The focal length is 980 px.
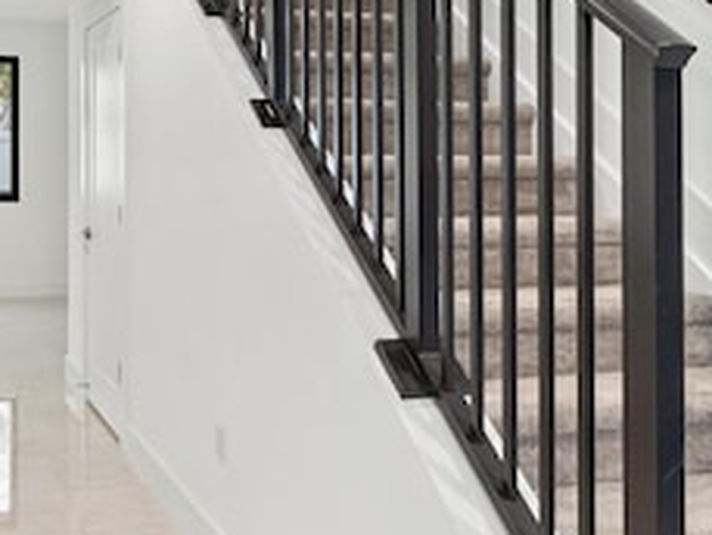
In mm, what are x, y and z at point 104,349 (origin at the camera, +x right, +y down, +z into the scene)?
(-1242, 407, 4758)

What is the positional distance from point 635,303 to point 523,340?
102 cm

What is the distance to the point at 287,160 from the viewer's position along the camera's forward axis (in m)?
2.59

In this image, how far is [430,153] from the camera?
80.1 inches

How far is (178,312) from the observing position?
3427mm

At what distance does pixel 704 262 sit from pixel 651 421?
1458 millimetres

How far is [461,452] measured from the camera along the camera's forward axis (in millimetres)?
1974

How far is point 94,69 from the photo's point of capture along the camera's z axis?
4777 mm

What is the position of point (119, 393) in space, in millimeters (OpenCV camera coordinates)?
(-1071, 565, 4395)

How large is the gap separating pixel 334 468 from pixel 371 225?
1.86 ft

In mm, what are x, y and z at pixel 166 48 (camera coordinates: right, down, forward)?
(-680, -788, 3405)

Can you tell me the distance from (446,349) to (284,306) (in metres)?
0.63

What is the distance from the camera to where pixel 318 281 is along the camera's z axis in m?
2.38

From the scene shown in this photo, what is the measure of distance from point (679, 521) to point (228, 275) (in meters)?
1.68

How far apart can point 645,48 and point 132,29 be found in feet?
9.30

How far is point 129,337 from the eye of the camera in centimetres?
411

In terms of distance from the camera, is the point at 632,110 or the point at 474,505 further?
the point at 474,505

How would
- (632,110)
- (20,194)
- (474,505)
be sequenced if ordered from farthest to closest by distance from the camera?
1. (20,194)
2. (474,505)
3. (632,110)

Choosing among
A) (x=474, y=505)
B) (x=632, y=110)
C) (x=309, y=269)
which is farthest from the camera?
(x=309, y=269)

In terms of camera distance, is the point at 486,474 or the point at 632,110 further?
the point at 486,474

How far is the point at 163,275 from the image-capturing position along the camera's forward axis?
11.8 feet

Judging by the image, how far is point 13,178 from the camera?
8334mm

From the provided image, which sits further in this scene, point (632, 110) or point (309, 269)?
point (309, 269)
